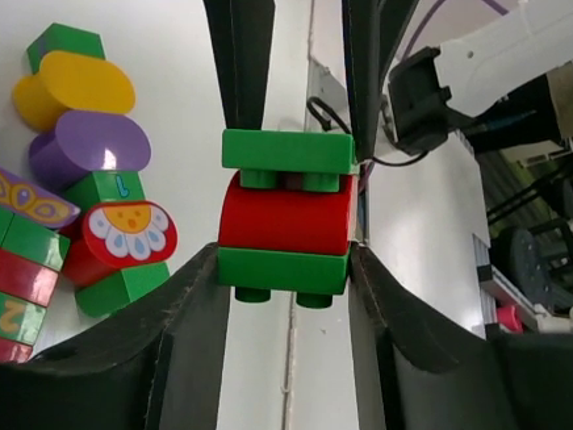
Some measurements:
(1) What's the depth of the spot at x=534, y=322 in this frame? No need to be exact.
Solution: ~105 cm
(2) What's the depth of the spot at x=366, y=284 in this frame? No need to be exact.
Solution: ~11 cm
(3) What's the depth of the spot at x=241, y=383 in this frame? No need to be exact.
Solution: ~39 cm
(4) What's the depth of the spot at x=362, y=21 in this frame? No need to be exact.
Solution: ~13 cm
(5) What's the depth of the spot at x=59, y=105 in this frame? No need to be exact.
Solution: ~29 cm
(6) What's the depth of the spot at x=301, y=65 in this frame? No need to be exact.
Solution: ~60 cm
